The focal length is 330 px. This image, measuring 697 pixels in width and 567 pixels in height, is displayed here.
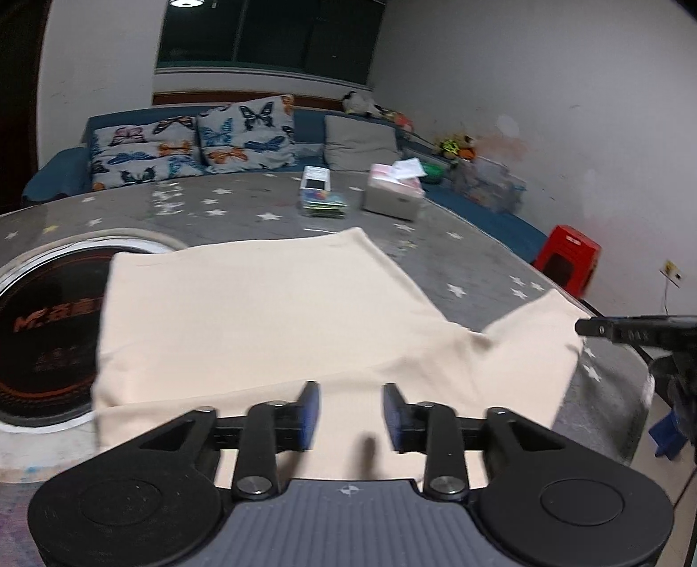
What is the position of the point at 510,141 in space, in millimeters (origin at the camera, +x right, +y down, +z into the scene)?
(1136, -1029, 2003)

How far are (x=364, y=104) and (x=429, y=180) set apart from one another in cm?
82.7

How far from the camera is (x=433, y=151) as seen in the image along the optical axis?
2.38 m

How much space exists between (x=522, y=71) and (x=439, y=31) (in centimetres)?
91.3

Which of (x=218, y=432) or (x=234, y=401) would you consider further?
(x=234, y=401)

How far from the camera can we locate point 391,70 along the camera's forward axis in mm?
2728

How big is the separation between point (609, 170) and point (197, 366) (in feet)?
7.37

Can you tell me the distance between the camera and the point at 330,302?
0.28m

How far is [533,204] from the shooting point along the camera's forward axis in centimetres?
196.3

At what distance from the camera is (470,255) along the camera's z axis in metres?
0.46

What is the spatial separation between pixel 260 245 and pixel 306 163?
1.91 metres

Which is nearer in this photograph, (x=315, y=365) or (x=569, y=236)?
(x=315, y=365)

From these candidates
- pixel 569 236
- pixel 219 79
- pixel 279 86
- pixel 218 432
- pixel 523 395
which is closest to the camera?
pixel 218 432

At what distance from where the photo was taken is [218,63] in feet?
7.06

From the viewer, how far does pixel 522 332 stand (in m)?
0.28

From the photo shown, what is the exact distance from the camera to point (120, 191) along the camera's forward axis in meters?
0.45

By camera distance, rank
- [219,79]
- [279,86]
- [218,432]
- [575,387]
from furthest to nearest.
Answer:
[279,86] → [219,79] → [575,387] → [218,432]

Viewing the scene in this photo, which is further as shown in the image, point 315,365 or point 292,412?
point 315,365

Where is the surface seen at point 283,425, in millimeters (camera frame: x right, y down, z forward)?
(-20, 43, 94)

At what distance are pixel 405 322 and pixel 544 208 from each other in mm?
2131

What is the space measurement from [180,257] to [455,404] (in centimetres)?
28.1

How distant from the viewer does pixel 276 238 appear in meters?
0.38

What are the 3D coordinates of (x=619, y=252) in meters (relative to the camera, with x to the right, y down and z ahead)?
(1.647, -0.232, 1.514)
